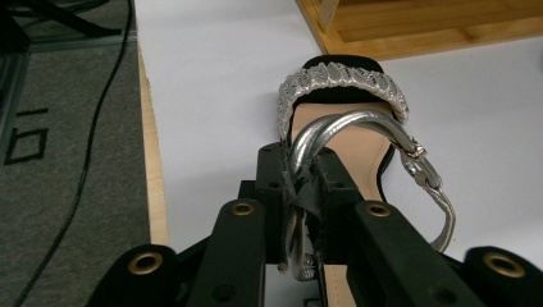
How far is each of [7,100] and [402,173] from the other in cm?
128.3

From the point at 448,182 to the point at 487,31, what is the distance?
0.635 feet

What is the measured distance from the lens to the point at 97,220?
30.48 inches

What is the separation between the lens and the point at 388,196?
20.0cm

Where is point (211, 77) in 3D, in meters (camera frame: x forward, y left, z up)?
(0.241, 0.052, 0.066)

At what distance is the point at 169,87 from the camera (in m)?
0.233

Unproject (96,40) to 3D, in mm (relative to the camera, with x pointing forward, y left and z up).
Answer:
(1130, 717, 466)

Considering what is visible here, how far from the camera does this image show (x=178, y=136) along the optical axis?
211 mm

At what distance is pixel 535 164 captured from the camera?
0.222m

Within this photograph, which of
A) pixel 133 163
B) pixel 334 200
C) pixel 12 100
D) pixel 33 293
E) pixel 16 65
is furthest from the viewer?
pixel 16 65

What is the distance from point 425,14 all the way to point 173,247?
33.9 centimetres

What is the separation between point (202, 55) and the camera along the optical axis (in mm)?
254

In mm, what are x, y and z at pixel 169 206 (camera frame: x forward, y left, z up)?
(184, 67, -35)

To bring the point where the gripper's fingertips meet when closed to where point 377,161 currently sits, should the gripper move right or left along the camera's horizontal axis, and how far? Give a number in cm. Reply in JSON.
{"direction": "right", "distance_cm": 6.4}

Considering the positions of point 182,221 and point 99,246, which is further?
point 99,246

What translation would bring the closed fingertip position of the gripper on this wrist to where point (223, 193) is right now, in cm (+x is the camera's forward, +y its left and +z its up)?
(7.7, 4.3, -2.0)

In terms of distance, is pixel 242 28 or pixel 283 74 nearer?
pixel 283 74

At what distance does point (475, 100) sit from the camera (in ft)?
0.827

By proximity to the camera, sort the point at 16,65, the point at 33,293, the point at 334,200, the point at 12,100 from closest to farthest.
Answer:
1. the point at 334,200
2. the point at 33,293
3. the point at 12,100
4. the point at 16,65

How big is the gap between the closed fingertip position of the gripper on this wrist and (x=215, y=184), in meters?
0.095

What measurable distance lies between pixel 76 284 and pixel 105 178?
29.3cm

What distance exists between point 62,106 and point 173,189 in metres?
1.036

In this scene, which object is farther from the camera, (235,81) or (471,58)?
(471,58)

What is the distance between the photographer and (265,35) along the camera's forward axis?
0.898ft

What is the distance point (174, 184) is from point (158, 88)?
0.089 m

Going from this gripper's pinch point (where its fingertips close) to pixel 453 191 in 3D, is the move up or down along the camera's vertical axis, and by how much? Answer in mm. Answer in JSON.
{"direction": "down", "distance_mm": 20}

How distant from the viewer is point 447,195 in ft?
0.667
